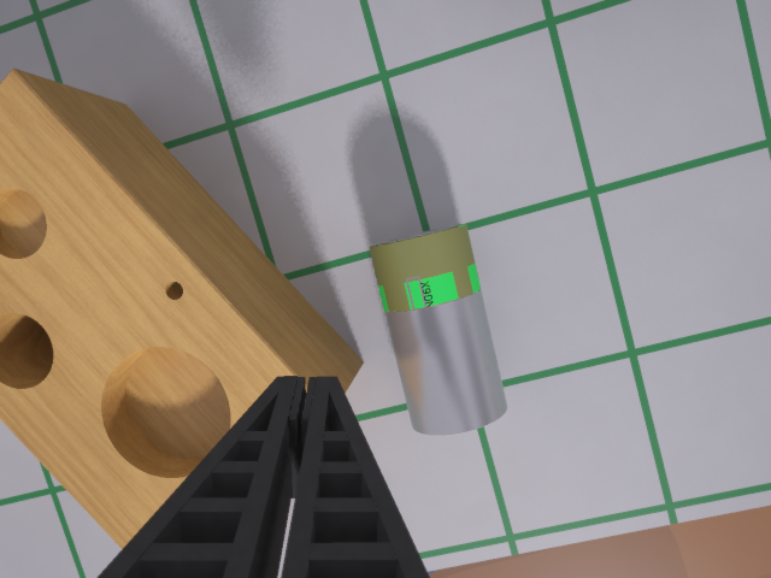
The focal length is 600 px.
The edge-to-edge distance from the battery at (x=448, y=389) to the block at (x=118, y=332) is 1 cm.
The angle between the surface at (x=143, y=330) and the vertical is 90°.
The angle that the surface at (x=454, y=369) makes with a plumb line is 79°.
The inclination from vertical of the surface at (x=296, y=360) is 0°.
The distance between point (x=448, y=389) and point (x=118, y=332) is 8 cm.
